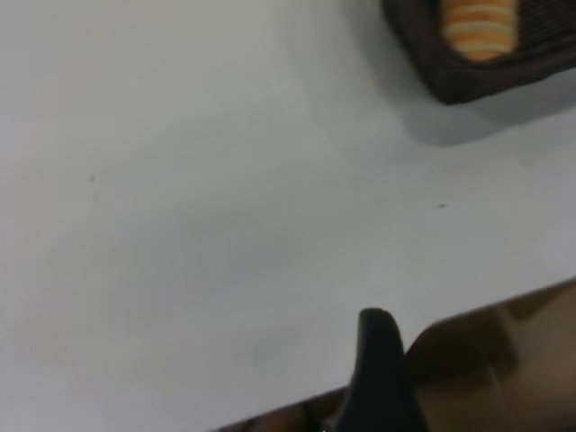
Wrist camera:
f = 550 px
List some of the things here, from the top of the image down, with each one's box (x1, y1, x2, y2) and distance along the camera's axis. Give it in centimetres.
dark brown woven basket: [382, 0, 576, 104]; 39.9 cm
orange striped bread: [442, 0, 518, 61]; 46.3 cm

